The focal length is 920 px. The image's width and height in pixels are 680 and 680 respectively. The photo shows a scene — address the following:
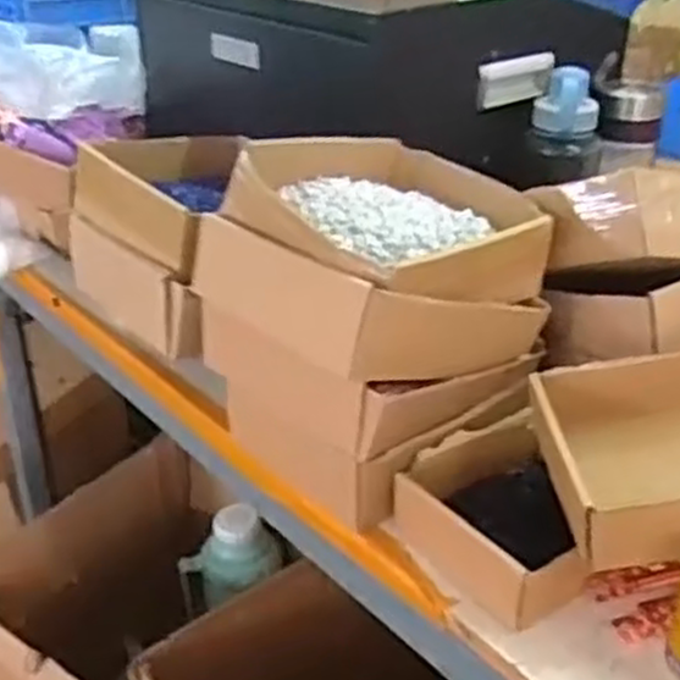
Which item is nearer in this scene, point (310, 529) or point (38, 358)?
point (310, 529)

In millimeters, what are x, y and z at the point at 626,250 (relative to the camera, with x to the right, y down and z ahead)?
(217, -67, 702)

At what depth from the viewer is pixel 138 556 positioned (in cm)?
126.6

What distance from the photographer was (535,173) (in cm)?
94.9

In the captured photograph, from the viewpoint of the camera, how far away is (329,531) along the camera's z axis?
2.375ft

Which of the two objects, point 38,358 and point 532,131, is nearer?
point 532,131

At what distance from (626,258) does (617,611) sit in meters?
0.260

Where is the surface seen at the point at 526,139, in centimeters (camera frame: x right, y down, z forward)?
(18.9, -20.2, 93.6)

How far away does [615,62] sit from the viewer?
3.282ft

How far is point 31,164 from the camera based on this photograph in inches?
40.69

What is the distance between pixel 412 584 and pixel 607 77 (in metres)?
0.613

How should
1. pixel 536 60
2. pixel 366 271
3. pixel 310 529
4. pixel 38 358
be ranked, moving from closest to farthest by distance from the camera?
pixel 366 271 → pixel 310 529 → pixel 536 60 → pixel 38 358

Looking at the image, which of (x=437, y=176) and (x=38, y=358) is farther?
(x=38, y=358)

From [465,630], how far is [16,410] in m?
0.910

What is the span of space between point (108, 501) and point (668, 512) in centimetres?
84.3

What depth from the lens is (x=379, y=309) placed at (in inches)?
24.12

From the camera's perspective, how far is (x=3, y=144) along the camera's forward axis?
3.394 ft

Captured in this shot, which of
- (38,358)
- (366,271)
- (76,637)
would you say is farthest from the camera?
(38,358)

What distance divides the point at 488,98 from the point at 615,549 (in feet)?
1.575

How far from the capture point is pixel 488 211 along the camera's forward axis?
770mm

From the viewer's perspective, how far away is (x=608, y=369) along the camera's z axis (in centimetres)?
67.7

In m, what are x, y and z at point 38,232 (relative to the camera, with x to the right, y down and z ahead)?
(-0.353, -0.126, 1.069)

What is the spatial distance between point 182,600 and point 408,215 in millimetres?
789
